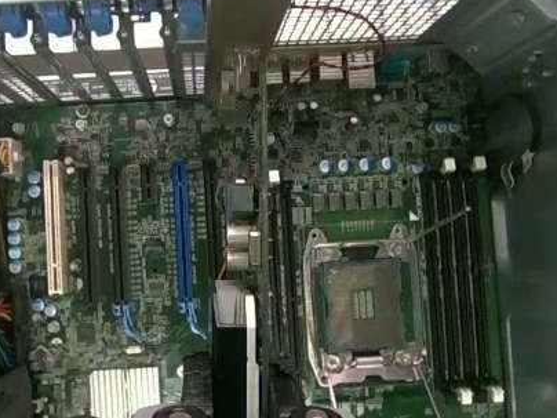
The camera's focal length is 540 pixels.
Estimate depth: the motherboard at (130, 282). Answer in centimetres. 34.6 cm.
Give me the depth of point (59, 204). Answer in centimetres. 33.6 cm.
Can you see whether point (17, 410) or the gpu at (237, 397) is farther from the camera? Point (17, 410).
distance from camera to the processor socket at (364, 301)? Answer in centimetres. 36.7 cm.
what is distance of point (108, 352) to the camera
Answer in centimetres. 34.2 cm.
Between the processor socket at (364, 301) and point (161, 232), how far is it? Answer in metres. 0.141 m.
